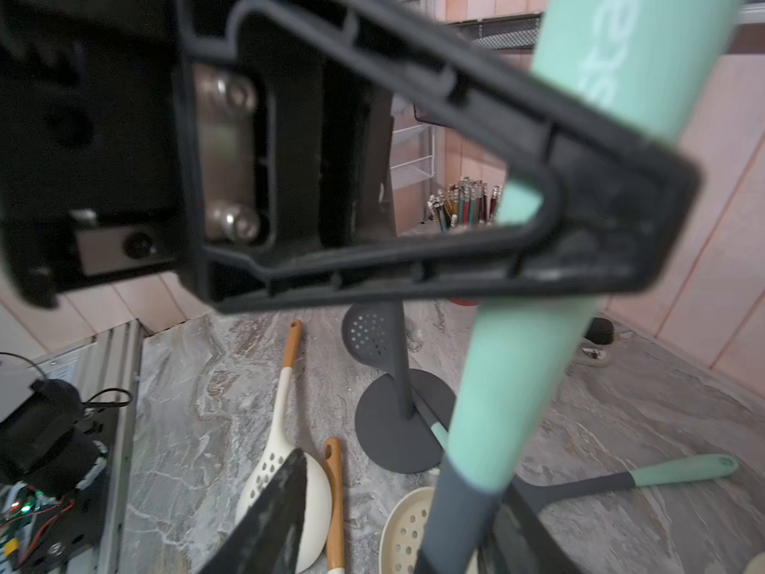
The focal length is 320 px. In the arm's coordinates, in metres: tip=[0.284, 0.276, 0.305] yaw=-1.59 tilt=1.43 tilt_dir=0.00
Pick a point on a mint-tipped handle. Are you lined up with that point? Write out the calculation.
Mint-tipped handle: at (704, 467)
Going straight down, the gripper lands: below the picture
Offset right in the picture ≈ 0.303 m
Offset up in the picture ≈ 0.131 m
Picture right, in the arm's axes = (cos(yaw), sin(yaw)) = (cos(-1.59), sin(-1.59)) = (-0.019, -1.000)
Picture up, in the arm's axes = (-sin(yaw), cos(yaw)) = (1.000, -0.019)
Move = offset right × picture right + offset up × picture up = 0.303 × (-0.019, -1.000) + 0.131 × (1.000, -0.019) = (0.125, -0.305) m
Target = tip + move = (0.284, 0.276) + (0.125, -0.305) = (0.409, -0.029) m
Length of the move = √(0.125² + (-0.305)²) = 0.330 m
Lined up (within 0.02 m)? 0.330 ≥ 0.02, so no
